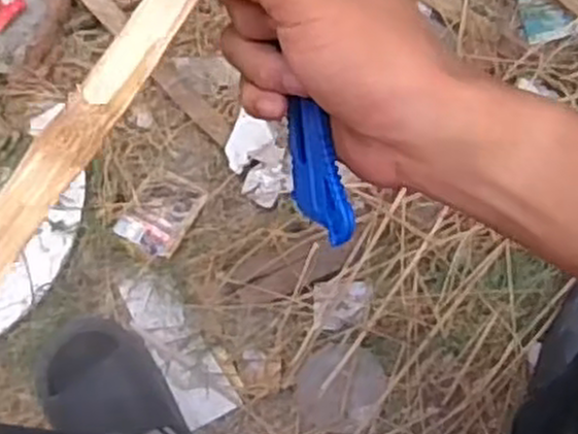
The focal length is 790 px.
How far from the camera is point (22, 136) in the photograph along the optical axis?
918mm

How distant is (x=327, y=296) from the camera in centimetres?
86.1

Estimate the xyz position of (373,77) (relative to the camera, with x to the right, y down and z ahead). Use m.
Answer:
(0.031, -0.050, 0.289)

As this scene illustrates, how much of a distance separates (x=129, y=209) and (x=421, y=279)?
33.2 cm

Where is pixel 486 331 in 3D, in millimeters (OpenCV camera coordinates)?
(213, 123, 834)

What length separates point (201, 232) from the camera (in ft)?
2.963

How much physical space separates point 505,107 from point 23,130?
2.416 feet

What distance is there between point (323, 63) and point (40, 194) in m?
0.109

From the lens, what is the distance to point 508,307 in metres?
0.829

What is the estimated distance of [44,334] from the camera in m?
0.882

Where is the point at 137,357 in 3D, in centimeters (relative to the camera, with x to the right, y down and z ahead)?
(-15.9, 14.9, 85.0)

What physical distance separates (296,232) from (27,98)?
0.337 m

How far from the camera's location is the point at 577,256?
0.304 meters

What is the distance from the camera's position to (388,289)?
2.819ft

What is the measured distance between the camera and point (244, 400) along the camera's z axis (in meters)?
0.852

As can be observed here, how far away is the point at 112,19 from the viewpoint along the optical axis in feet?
3.063
